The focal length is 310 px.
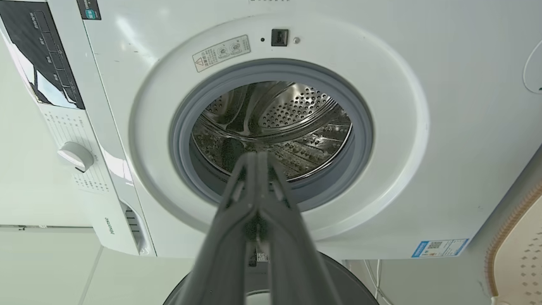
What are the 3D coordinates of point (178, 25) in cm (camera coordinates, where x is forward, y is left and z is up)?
(37.1, 11.4, 15.6)

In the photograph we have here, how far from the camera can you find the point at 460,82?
0.448 meters

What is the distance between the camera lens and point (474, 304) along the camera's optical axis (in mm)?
740

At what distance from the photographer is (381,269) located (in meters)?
1.233

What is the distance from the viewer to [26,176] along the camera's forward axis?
4.134 feet

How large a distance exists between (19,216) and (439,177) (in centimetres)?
176.4

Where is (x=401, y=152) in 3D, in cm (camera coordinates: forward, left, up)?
(54.3, -22.3, -0.1)

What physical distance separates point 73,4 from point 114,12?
1.96 inches

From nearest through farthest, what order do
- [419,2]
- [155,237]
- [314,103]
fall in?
[419,2] < [314,103] < [155,237]

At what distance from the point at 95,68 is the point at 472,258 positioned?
0.866 metres

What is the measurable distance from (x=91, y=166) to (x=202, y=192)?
200 mm

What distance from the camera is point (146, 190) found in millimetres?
549

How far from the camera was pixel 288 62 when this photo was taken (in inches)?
17.19

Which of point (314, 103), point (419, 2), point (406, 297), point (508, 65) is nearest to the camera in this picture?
point (419, 2)

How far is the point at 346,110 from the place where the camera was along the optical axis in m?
0.481

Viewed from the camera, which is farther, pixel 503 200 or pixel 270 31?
pixel 503 200

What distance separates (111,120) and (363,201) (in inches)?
18.75

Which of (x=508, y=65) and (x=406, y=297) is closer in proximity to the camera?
(x=508, y=65)

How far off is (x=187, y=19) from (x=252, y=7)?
0.079 metres

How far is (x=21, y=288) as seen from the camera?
53.07 inches

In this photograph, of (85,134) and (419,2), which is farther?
(85,134)

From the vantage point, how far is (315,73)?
0.443 meters

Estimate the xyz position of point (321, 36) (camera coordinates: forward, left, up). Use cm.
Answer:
(40.7, -6.5, 15.2)
